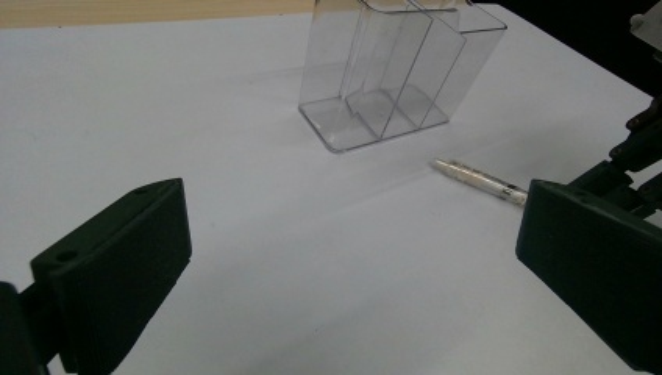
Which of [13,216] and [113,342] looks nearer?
[113,342]

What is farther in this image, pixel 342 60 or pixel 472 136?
pixel 472 136

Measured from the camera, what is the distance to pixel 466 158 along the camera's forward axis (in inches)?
10.78

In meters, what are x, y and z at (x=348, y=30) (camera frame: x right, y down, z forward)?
(0.010, -0.088, 0.189)

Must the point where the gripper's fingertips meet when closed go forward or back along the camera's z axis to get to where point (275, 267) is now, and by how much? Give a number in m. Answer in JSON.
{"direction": "forward", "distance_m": 0.068}

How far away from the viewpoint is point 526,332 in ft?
0.610

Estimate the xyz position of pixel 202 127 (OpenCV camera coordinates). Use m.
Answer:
(-0.090, -0.042, 0.236)

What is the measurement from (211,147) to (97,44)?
148 mm

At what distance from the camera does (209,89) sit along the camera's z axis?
0.263 metres

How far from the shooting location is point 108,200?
185 mm

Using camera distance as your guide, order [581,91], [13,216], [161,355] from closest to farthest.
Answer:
[161,355]
[13,216]
[581,91]

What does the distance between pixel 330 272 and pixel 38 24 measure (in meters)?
0.352

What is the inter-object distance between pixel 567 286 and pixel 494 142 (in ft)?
0.799

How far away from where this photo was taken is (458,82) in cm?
25.5

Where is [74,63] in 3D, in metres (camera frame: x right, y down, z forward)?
(-0.192, -0.093, 0.251)

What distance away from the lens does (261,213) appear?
0.200 meters

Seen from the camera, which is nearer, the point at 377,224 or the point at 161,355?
the point at 161,355

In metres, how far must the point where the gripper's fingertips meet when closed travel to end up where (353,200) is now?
0.110

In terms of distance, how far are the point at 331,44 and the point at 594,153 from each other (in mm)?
281

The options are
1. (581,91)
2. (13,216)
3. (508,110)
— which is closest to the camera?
(13,216)

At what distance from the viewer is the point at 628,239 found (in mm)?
64

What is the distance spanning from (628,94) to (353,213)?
44.5 cm

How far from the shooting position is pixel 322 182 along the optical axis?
225 millimetres

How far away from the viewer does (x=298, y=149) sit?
24.1 cm

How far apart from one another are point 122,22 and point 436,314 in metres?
0.387

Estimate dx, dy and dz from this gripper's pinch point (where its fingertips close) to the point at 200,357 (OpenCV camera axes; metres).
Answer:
(-0.066, 0.071, 0.034)

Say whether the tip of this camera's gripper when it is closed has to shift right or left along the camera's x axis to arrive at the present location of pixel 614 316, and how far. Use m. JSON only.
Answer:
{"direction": "right", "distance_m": 0.047}
